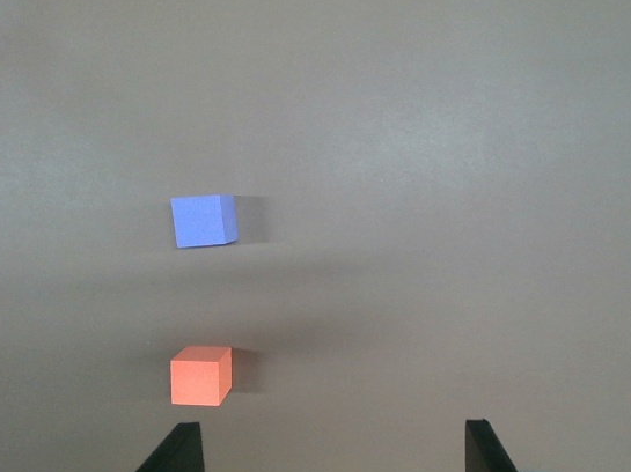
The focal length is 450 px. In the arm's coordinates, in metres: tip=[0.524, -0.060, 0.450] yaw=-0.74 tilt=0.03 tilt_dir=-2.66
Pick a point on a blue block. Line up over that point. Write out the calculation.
Blue block: at (205, 221)
Going straight down, the gripper lands at: (356, 264)
Gap right in the image: about -0.178 m
Gap up in the image: about 0.063 m
Image right, in the arm's axes = (cos(yaw), sin(yaw)) = (cos(-0.74), sin(-0.74)) = (0.738, -0.674)
Image up, in the arm's axes = (-sin(yaw), cos(yaw)) = (0.674, 0.738)
Move = gap right * image right + gap up * image up = -0.178 * (0.738, -0.674) + 0.063 * (0.674, 0.738) = (-0.089, 0.166) m
Target = tip + move = (0.524, -0.060) + (-0.089, 0.166) = (0.435, 0.106) m
Distance to move = sqrt((-0.089)^2 + 0.166^2) = 0.188 m
Lined up before moving (within 0.02 m)? 0.188 >= 0.02, so no
